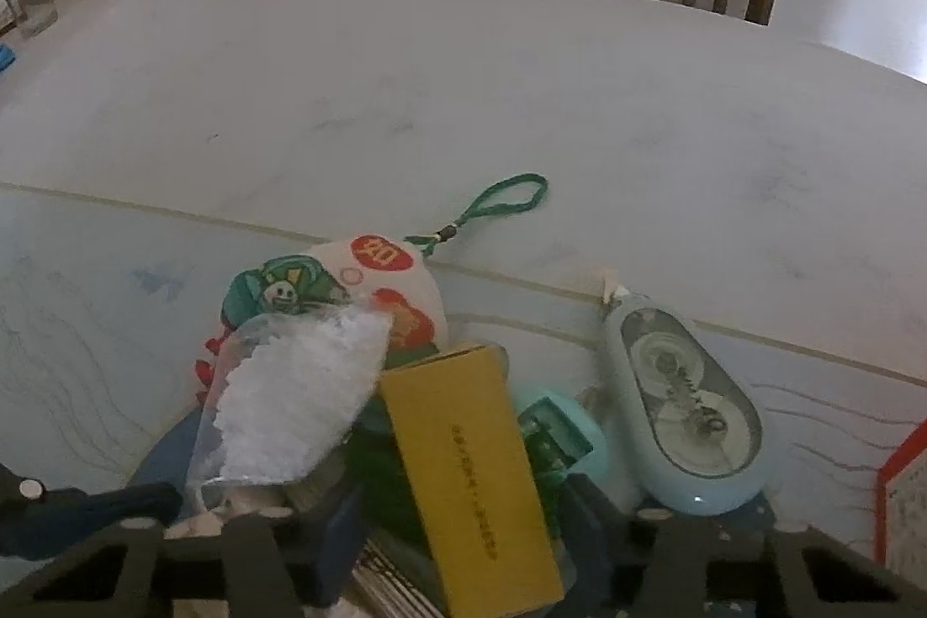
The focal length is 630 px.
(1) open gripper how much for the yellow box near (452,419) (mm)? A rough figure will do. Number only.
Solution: 30
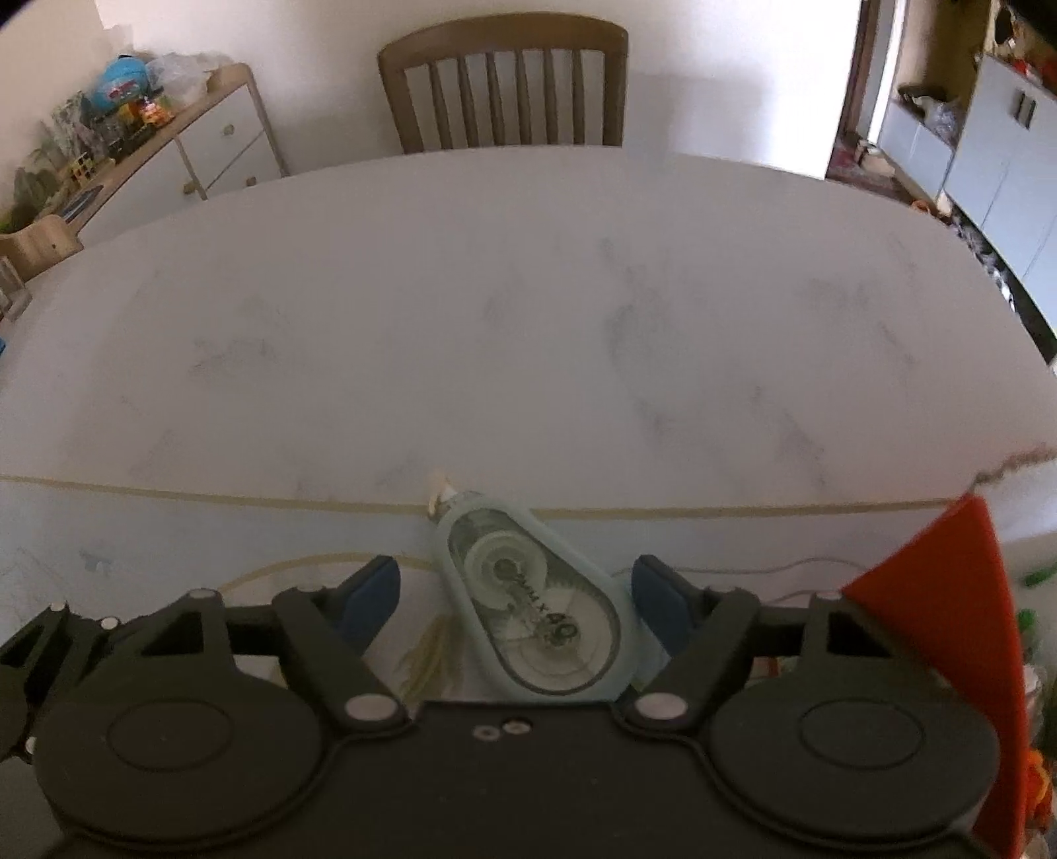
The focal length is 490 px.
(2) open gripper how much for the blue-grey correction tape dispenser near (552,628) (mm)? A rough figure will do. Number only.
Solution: 46
